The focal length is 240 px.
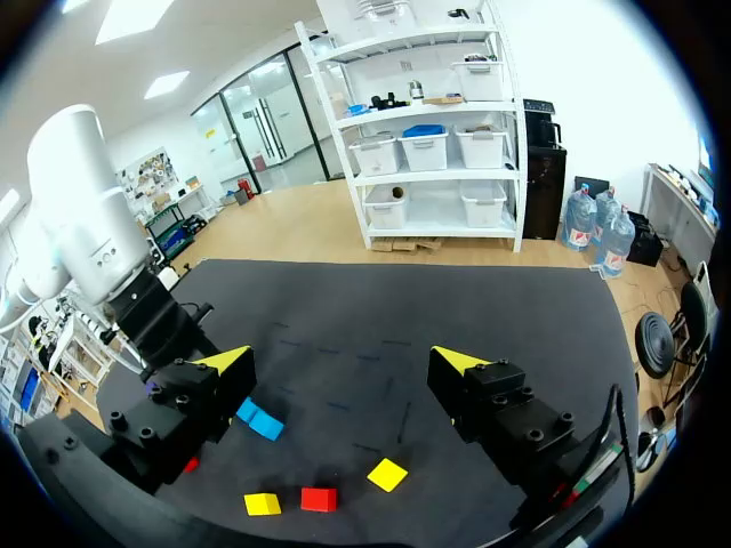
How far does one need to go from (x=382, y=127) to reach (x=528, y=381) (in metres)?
1.86

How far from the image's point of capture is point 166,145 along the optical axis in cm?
315.9

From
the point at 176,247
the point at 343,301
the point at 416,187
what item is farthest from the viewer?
the point at 176,247

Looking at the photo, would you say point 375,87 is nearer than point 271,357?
No

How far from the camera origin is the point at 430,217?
1628 millimetres

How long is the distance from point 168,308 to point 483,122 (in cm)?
189.6

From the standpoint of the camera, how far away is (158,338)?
0.17 metres

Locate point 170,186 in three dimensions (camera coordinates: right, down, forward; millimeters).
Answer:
(-3445, -1531, 3500)

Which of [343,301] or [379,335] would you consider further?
[343,301]

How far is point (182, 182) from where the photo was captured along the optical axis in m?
3.68

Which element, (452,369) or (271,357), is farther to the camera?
(271,357)

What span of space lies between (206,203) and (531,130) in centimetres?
525.1

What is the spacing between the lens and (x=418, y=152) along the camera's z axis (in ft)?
4.12

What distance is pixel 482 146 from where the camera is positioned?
1079 mm

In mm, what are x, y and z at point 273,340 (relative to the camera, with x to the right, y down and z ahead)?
(-140, 136, 410)

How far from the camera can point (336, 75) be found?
141.6 centimetres

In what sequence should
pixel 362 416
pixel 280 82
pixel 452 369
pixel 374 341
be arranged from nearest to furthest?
pixel 452 369
pixel 362 416
pixel 374 341
pixel 280 82

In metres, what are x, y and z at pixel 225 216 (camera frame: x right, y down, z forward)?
(-2.255, -0.905, 3.888)

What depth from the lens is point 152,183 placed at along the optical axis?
10.322ft

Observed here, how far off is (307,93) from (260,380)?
358.1cm

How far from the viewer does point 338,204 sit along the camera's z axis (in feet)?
8.92

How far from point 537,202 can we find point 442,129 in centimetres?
79.3

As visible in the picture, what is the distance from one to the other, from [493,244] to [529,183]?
1.672 feet
